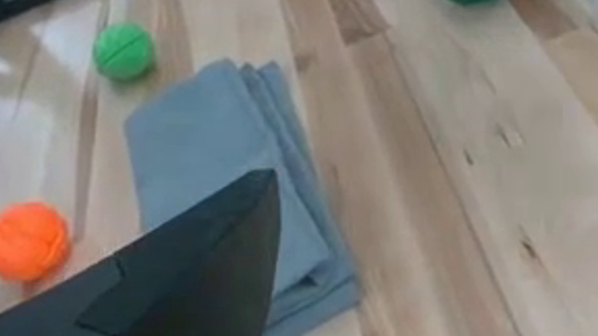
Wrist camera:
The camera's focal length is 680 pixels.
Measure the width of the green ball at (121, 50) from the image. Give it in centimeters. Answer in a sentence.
The physical width of the green ball at (121, 50) comes out to 5.0 centimeters.

